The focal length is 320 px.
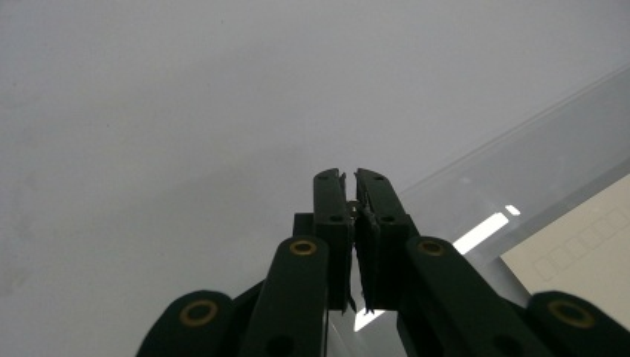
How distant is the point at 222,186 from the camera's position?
15.6 cm

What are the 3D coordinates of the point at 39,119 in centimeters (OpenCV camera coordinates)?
(-13.9, -3.0, 16.1)

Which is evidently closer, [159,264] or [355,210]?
[355,210]

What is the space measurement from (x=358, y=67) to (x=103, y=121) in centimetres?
14.3

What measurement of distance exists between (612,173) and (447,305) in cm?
19.3

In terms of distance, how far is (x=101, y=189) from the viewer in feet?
0.494

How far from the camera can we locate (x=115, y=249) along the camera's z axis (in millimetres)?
141

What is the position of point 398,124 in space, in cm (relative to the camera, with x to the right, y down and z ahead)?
(4.7, -3.0, 18.0)

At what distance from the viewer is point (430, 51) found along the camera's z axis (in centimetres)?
20.4

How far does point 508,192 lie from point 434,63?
0.089m

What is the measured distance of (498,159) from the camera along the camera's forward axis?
17.7cm

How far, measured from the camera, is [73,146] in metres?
0.157

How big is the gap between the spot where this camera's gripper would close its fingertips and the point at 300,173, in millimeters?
53

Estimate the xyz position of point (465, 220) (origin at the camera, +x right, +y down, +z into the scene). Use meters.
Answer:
(0.075, 0.021, 0.161)

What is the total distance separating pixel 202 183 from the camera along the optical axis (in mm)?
156

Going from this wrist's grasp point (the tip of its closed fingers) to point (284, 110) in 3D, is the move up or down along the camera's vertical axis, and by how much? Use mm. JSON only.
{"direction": "up", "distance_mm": 45}

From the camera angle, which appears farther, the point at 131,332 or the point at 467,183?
the point at 467,183

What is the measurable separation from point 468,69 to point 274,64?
121 millimetres

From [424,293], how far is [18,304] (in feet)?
0.519

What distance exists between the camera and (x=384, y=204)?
8.6cm

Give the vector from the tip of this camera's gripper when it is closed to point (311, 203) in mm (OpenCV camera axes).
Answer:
(-12, 4, 44)

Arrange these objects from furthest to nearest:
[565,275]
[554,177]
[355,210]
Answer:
[554,177]
[565,275]
[355,210]

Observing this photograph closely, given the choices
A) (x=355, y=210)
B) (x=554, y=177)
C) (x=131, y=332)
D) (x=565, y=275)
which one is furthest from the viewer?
(x=554, y=177)

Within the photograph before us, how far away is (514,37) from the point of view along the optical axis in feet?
0.707

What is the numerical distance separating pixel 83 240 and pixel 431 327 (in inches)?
5.78

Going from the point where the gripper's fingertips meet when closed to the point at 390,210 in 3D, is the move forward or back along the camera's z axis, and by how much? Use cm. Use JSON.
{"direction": "back", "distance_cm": 3.0}

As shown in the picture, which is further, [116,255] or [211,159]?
[211,159]
